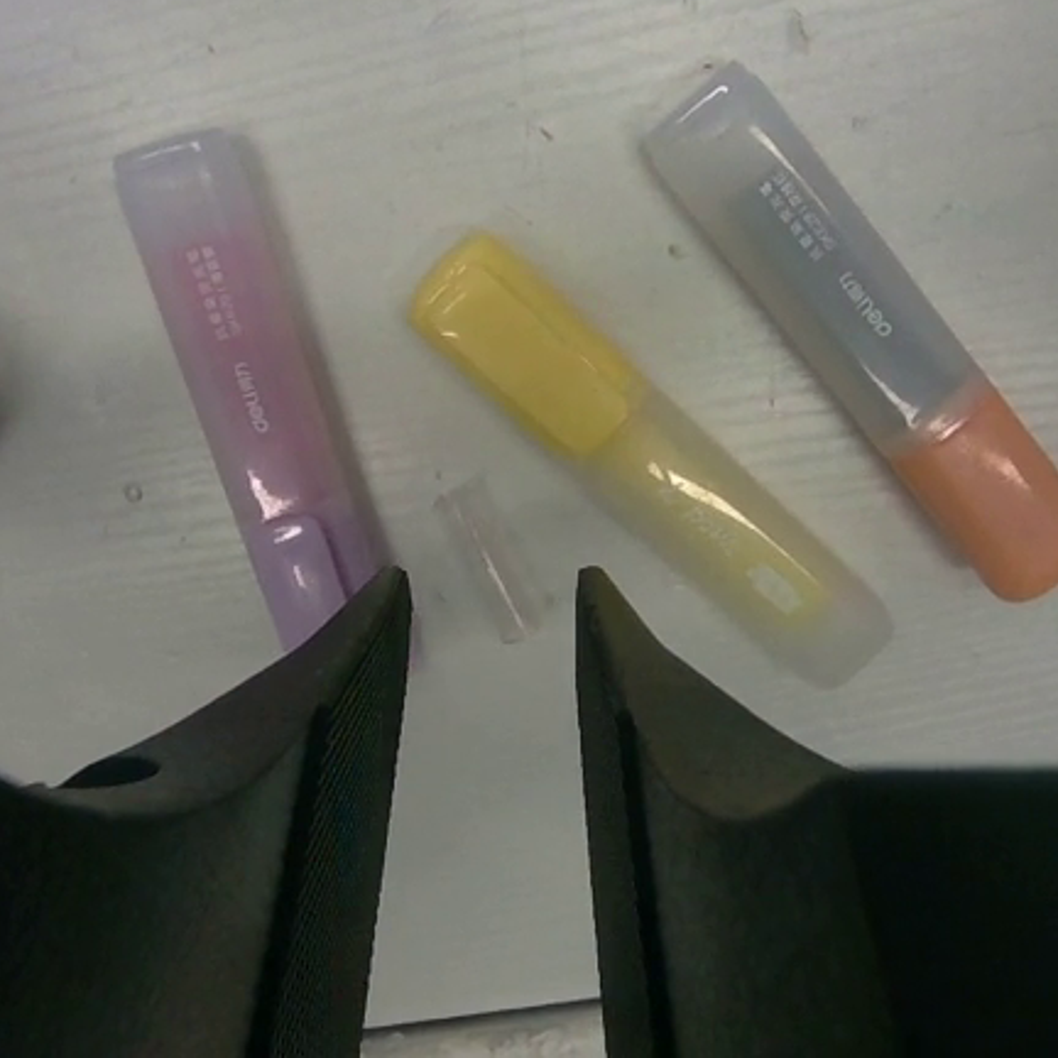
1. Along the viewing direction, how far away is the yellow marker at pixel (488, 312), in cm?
17.4
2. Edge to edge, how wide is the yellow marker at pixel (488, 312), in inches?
0.9
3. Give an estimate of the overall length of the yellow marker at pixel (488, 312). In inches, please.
4.6
